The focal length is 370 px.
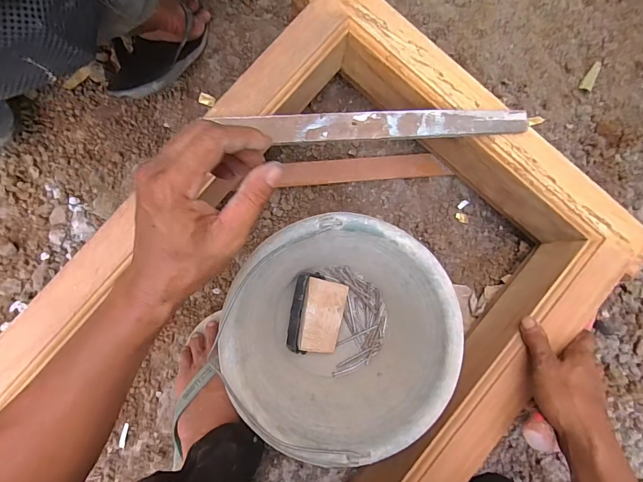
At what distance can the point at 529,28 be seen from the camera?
61.8 centimetres

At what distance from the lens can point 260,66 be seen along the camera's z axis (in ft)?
1.426

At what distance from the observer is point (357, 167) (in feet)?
1.888

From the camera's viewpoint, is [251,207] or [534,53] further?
[534,53]

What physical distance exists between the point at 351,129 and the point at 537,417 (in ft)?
1.181

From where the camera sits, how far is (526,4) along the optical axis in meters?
0.611

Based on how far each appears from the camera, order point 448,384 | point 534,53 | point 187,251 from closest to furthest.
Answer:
point 187,251 < point 448,384 < point 534,53

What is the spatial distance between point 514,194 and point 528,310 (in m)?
0.149

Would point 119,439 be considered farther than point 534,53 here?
No

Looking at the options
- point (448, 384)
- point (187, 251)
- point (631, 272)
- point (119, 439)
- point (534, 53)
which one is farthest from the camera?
point (534, 53)

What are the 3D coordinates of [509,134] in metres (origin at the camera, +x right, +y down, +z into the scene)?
(0.224, -0.127, 0.447)

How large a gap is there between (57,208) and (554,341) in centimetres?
68.0

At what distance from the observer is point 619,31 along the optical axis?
63.6 cm

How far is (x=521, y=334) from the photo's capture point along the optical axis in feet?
1.443

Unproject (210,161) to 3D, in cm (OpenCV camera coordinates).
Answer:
(-7.4, -5.3, 24.9)

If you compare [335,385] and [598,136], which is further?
[598,136]

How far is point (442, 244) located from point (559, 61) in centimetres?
38.1

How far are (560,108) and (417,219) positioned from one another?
0.319 m

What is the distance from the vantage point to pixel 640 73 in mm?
638

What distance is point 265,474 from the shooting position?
538 millimetres

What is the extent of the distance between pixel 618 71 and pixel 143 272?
802 mm

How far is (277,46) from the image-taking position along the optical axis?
17.17 inches

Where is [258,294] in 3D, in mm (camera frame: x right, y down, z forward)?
(-72, 61, 428)
